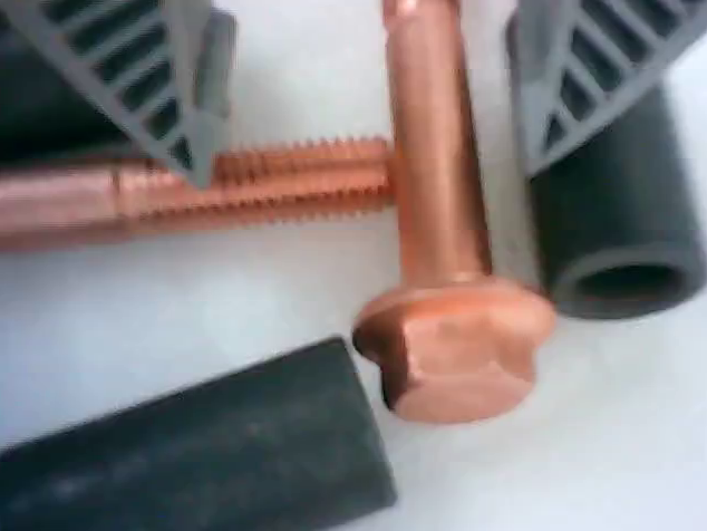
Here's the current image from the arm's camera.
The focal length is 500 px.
1. If I'm looking through this camera, how far away is the spot at 212,253?
Approximately 136 millimetres.
2. What's the distance from my viewpoint to the spot at 79,408?
Approximately 155 millimetres.
3. Compute the depth of the spot at 94,281 in camera coordinates.
Approximately 141 millimetres.
